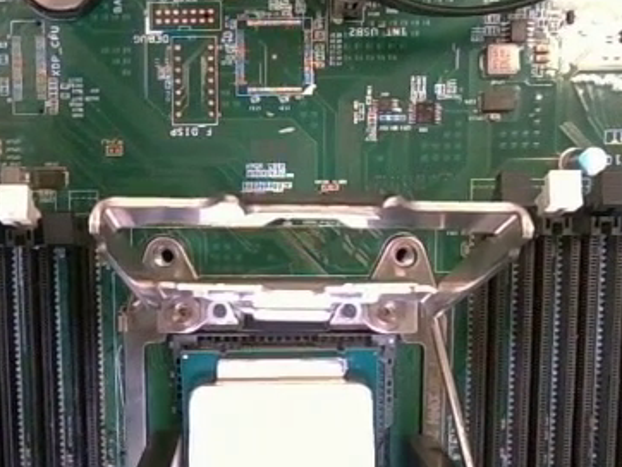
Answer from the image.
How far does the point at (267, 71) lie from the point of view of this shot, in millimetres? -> 159 millimetres
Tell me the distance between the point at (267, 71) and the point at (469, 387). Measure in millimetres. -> 88 millimetres
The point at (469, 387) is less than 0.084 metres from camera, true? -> no
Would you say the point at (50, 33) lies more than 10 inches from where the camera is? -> no
